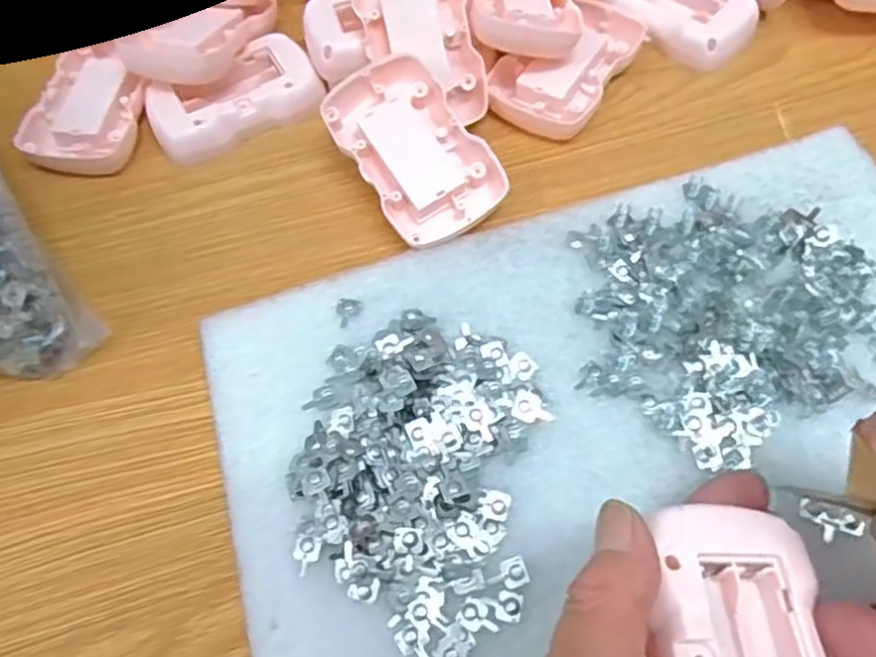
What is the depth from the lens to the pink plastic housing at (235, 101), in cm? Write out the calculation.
Opposite edges: (152, 131), (311, 64)
Actual size parallel to the image plane ≈ 8.7 cm
Apparent size = √((311 - 152)² + (131 - 64)²) = 173 px
Focal length ≈ 730 px
Depth = focal length × actual size / apparent size = 730 × 8.7 / 173 = 36.7 cm
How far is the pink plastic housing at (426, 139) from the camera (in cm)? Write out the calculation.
Opposite edges: (361, 68), (470, 229)
Actual size parallel to the image plane ≈ 8.9 cm
Apparent size = √((470 - 361)² + (229 - 68)²) = 194 px
Depth = focal length × actual size / apparent size = 730 × 8.9 / 194 = 33.5 cm
